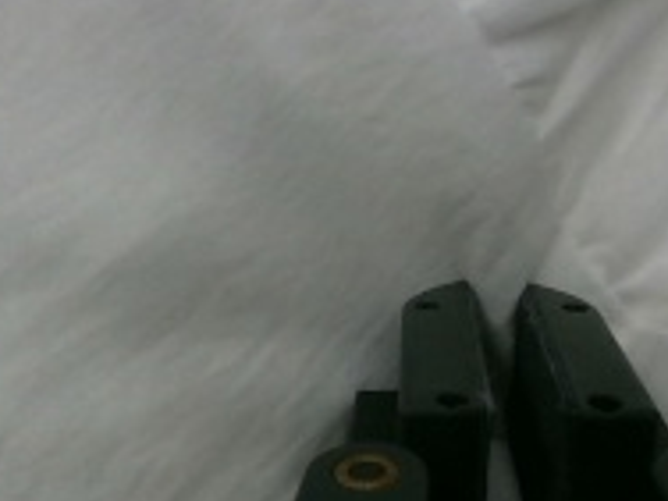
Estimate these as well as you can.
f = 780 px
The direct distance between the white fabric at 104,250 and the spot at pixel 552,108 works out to 8.0 centimetres.
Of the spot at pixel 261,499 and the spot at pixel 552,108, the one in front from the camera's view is the spot at pixel 261,499.
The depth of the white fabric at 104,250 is 12.9 centimetres.
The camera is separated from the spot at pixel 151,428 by 11.6 centimetres.
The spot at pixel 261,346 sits 12.3 centimetres from the camera.
